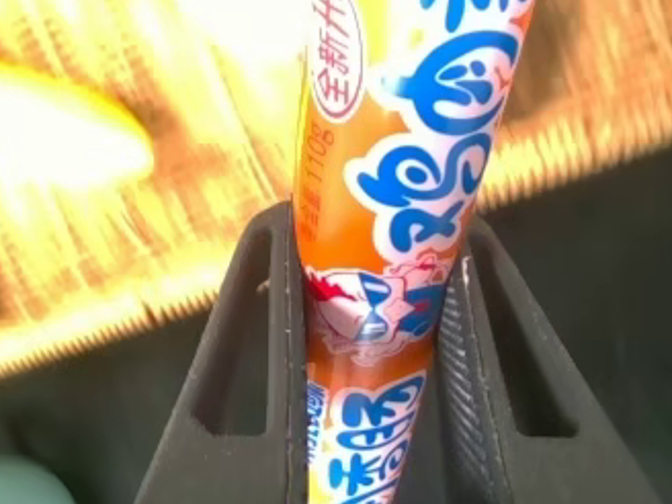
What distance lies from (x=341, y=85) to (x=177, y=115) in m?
0.171

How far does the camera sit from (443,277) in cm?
10.4

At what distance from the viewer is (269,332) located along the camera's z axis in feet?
0.312

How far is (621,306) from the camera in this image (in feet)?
0.739

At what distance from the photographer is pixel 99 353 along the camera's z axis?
0.900 ft

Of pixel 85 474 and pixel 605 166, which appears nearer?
pixel 605 166

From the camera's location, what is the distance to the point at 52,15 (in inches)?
9.68

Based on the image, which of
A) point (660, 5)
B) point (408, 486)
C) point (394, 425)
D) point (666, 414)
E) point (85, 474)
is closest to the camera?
point (394, 425)

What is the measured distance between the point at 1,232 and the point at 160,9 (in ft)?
0.375

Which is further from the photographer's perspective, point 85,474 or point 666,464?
point 85,474

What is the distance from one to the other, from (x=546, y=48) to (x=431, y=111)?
15.1cm

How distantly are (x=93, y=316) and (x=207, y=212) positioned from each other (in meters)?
0.068

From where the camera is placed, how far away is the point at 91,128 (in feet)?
0.703

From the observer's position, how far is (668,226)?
0.714 ft

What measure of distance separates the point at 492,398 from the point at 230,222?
0.177 meters

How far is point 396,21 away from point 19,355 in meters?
0.177

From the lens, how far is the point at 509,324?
0.318ft

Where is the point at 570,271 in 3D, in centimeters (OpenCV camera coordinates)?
(7.9, 0.7, 22.7)

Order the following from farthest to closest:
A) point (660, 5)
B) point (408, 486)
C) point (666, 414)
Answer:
1. point (408, 486)
2. point (666, 414)
3. point (660, 5)

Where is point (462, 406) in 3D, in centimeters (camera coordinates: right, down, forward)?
(1.8, 2.2, 9.5)

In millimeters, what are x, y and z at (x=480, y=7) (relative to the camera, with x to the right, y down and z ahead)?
(17, -28, 77)

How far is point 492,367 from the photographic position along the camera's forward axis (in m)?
0.088

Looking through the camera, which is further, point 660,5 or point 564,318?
point 564,318
